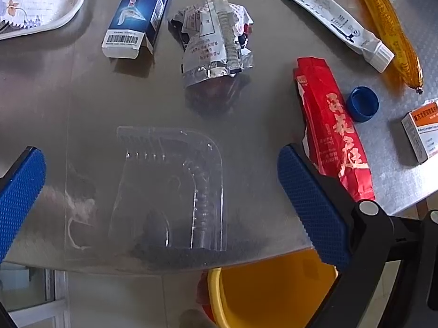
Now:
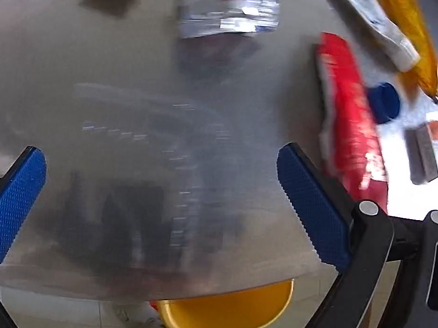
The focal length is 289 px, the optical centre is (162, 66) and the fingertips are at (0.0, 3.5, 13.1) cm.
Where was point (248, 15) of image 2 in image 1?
[223, 64]
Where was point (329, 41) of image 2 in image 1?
[303, 65]
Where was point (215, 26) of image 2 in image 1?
[204, 75]
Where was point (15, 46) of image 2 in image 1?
[69, 107]
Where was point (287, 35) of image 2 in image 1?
[271, 67]
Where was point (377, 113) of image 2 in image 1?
[353, 114]
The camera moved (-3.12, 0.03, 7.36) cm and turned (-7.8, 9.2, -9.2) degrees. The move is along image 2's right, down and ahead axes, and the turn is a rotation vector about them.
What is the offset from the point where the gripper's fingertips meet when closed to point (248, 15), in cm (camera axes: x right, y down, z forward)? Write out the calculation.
In image 1: (223, 64)
Lens distortion: small
Corrected for the turn = (223, 64) rotated by (7.8, -9.2, 9.2) degrees = (179, 31)
Shift in x = 179 − 248 = -69 px
Pixels from centre = 179 − 162 = 17 px
Depth = (focal length × move right − pixels from centre × move ahead) ÷ shift = (289 × (-3.12) − 17 × 7.36) ÷ (-69) = (-901.68 − 125.12) ÷ (-69) = -1026.8 ÷ (-69) = 14.9 cm
Right of the camera ≈ 4.7 cm
Down from the camera ≈ -2.7 cm
Offset = (right, down, depth) − fingertips = (4.7, -2.7, 14.9) − (0.0, 3.5, 13.1) = (4.7, -6.2, 1.8) cm
Would closing now pinch that exact spot? no
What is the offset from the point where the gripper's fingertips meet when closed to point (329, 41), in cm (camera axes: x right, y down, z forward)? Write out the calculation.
In image 1: (303, 65)
Lens distortion: too large to triangulate
Estimated depth ≈ 18.8 cm
Right of the camera ≈ 12.4 cm
Down from the camera ≈ -1.8 cm
Offset = (right, down, depth) − fingertips = (12.4, -1.8, 18.8) − (0.0, 3.5, 13.1) = (12.4, -5.3, 5.7) cm
Would closing now pinch that exact spot? no
